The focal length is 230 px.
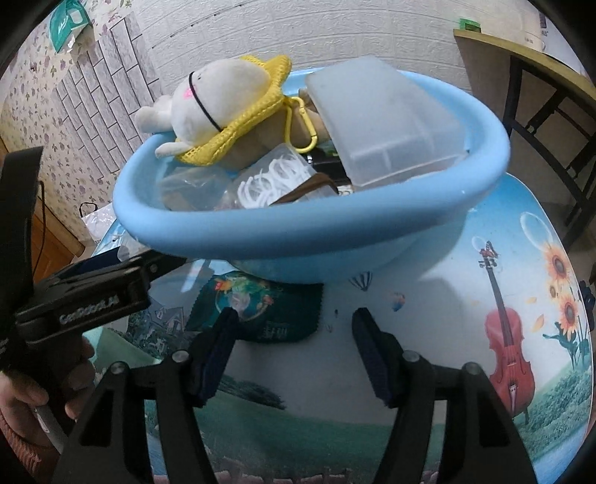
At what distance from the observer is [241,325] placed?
0.421 feet

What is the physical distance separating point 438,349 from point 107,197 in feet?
4.66

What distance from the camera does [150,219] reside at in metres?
0.06

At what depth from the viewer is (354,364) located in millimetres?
111

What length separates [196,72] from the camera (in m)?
0.12

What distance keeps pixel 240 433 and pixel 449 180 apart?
0.15 metres

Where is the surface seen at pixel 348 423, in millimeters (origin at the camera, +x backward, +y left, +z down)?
(-91, -27, 88)

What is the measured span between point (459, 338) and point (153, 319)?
0.22 metres

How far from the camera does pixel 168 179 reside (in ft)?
0.44

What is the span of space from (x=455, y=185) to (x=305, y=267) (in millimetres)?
73

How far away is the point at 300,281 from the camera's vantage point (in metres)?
0.13

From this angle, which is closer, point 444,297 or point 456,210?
point 456,210

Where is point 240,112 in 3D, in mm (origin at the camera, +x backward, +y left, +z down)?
(-123, 35, -89)

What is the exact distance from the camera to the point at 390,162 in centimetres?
8.5

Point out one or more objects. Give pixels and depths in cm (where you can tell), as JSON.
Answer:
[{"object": "basin", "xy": [298, 231], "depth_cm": 4.8}, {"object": "dark green pouch", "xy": [261, 298], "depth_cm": 13.7}, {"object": "wooden side table", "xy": [522, 63]}]

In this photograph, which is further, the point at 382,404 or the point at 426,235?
the point at 426,235

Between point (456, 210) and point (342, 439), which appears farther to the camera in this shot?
point (342, 439)

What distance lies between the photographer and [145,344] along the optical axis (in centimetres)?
14.0
